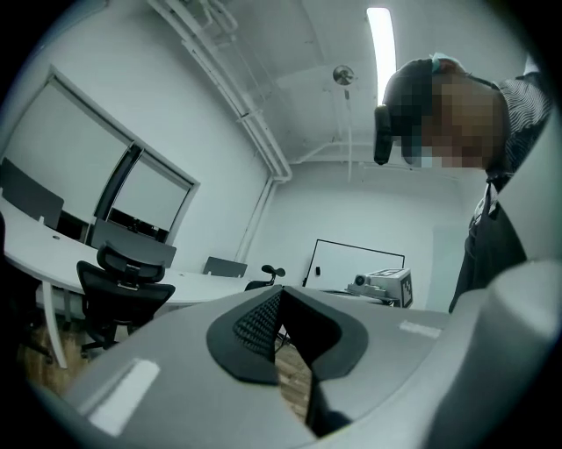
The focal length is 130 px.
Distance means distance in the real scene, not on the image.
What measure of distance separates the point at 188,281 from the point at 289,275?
1.442 meters

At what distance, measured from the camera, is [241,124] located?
178.3cm

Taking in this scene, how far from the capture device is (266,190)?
2556 mm

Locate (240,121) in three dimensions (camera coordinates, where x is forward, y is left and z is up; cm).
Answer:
(153.9, 55.1, 141.2)

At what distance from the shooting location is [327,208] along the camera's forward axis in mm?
2244

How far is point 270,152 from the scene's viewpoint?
207.2 cm

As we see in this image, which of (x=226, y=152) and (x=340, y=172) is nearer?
(x=226, y=152)

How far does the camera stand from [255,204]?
2.429 m

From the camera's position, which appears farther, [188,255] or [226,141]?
[226,141]

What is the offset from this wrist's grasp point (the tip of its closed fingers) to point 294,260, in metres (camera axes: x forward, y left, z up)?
(2.001, -0.234, -0.564)

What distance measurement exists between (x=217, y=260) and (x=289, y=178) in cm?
187.1

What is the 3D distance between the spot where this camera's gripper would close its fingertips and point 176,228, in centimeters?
171.0

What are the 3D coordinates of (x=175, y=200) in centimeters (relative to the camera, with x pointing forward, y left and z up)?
(135.2, 126.9, 26.9)

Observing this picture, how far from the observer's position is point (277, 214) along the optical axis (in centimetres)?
255.2

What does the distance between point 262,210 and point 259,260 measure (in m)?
0.971

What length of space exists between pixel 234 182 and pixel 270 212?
954 mm

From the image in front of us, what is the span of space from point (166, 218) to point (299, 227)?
6.439ft

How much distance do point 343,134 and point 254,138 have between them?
5.365 feet

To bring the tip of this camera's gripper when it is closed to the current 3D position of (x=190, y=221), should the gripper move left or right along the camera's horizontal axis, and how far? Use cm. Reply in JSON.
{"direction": "left", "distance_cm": 107.2}

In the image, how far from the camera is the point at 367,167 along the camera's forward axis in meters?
1.943

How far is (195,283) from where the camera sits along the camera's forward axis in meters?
1.164

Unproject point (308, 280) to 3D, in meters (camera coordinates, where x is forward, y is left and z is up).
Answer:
(1.711, -0.396, -0.797)

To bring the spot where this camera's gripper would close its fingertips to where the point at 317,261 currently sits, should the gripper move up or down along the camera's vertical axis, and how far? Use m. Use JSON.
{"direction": "down", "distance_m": 0.498}

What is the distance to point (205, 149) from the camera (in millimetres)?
1400

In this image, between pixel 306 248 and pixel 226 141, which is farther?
pixel 306 248

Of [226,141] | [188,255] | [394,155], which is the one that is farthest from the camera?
[394,155]

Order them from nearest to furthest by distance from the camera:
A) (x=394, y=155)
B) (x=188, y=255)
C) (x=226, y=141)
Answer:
(x=188, y=255) → (x=226, y=141) → (x=394, y=155)
